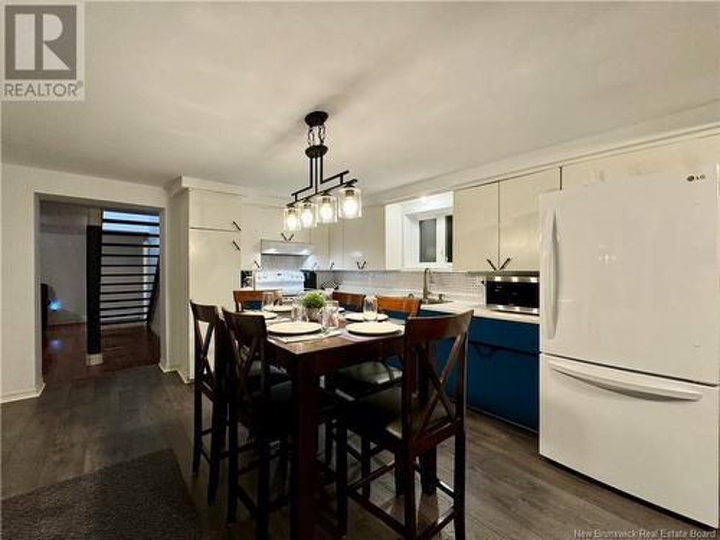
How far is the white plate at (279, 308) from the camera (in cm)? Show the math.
Endpoints: (263, 308), (291, 308)
Actual size ≈ 19.5 cm
Size in the image = 291 - 263 = 28 px
Focal length ≈ 310 px
Depth = focal length × actual size / size in the image = 310 × 19.5 / 28 = 215.9 cm
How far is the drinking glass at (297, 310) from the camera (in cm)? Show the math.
Endpoints: (298, 296), (298, 321)
Actual size ≈ 14.7 cm
Size in the image = 321 - 296 = 25 px
Depth = focal length × actual size / size in the image = 310 × 14.7 / 25 = 182.3 cm
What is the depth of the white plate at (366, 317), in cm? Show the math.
Endpoints: (344, 317), (387, 316)
Actual size ≈ 27.1 cm
Size in the image = √((387 - 344)² + (317 - 316)²) = 43 px
Depth = focal length × actual size / size in the image = 310 × 27.1 / 43 = 195.4 cm
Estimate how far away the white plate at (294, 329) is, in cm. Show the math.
Endpoints: (267, 329), (322, 328)
Actual size ≈ 27.7 cm
Size in the image = √((322 - 267)² + (329 - 328)²) = 55 px
Depth = focal length × actual size / size in the image = 310 × 27.7 / 55 = 156.1 cm
